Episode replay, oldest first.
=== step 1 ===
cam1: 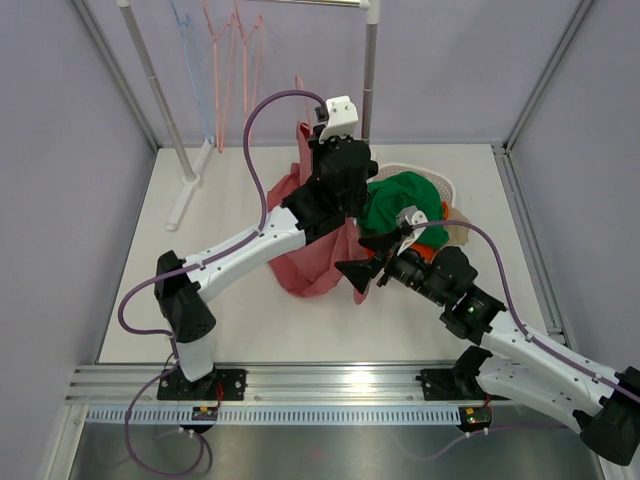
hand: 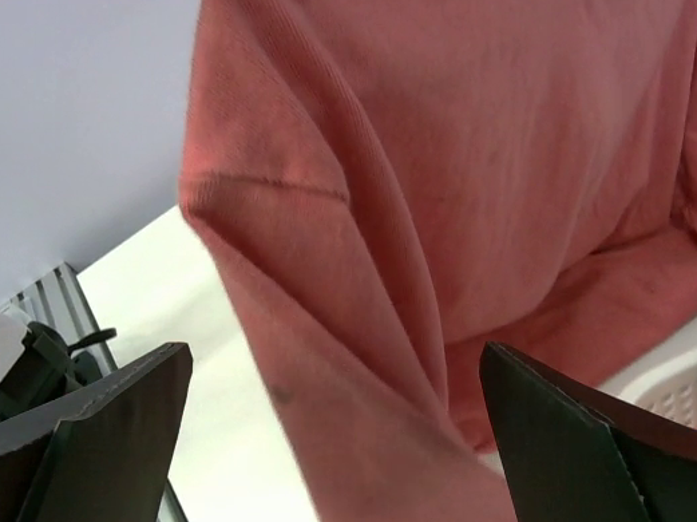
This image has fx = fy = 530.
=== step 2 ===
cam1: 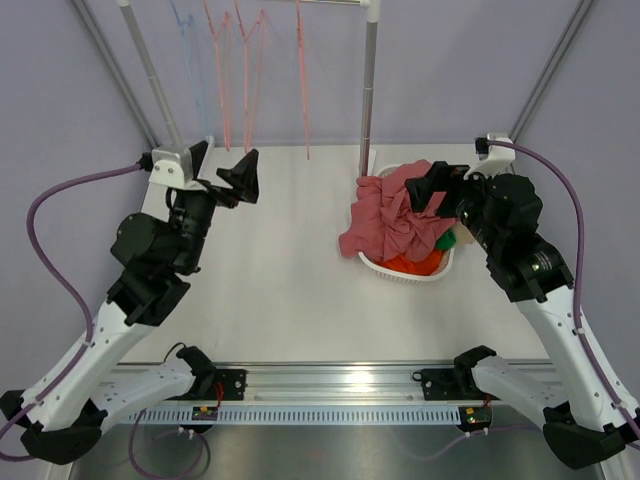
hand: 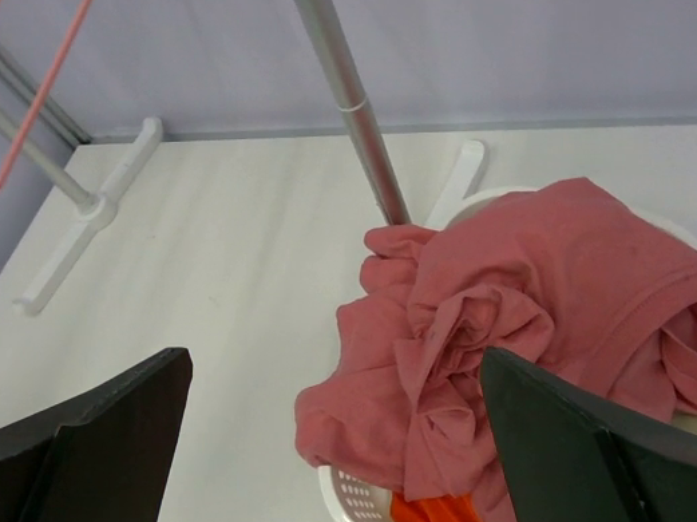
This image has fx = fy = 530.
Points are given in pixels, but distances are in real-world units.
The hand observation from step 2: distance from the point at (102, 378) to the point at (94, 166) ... 41.3cm
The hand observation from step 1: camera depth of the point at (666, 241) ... 43.4cm
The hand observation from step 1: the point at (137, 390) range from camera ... 11.2cm
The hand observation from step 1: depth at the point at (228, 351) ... 52.5cm
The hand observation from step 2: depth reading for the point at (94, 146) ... 91.9cm
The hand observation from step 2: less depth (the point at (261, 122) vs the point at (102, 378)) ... the point at (102, 378)
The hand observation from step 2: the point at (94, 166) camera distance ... 88.7cm
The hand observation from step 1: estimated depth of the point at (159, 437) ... 12.5cm
